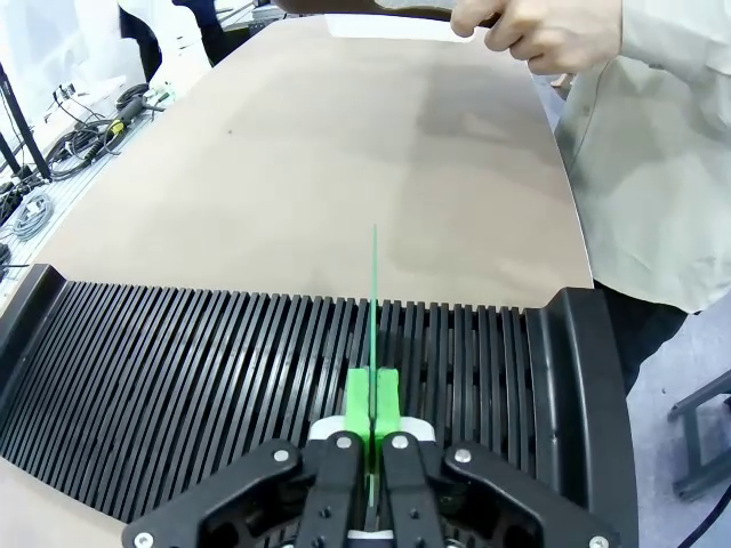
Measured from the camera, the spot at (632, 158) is 33.9 cm away.
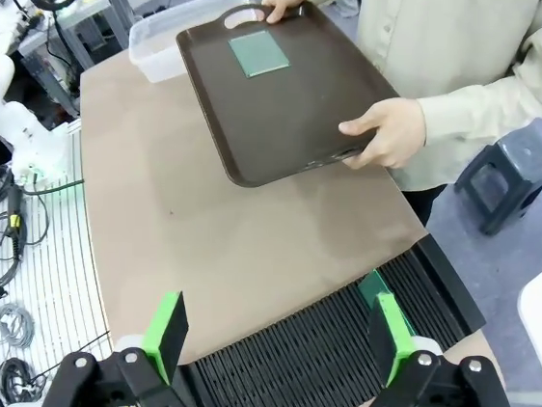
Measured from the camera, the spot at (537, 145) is 112.3 cm away.
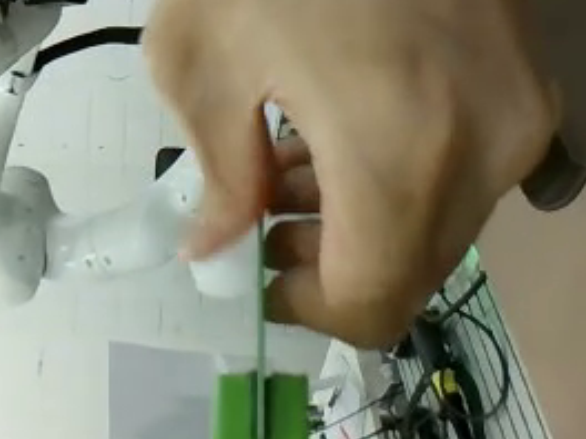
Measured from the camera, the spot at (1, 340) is 307.0 cm away.
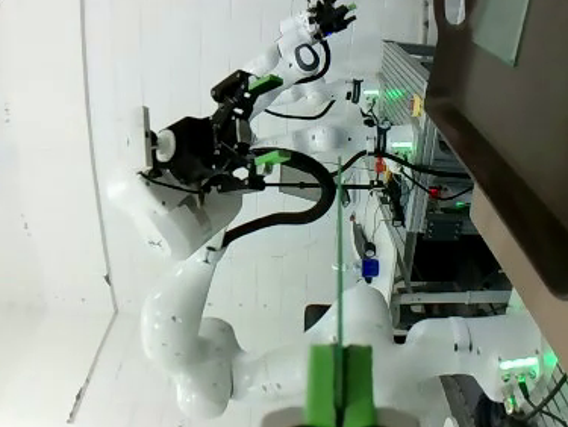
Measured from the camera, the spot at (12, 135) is 311.0 cm away.
